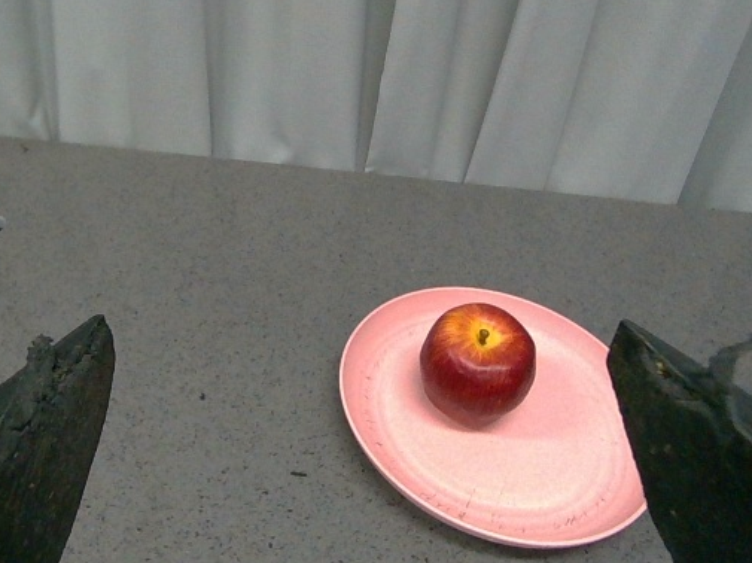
distance from fingertips to the salmon-pink plate at [526, 474] (cm)?
36.0

How far to the left or right of where the gripper is pointing is the apple at [480, 362] (cm)? Use signs: + is right.
+10.9

Relative to the claw's center line in the wrist camera, how far up or down is the apple at [480, 362] (cm)? Count down as positive.
+20.7

After going 10 cm forward, am I still short of the apple at [480, 362]?
yes

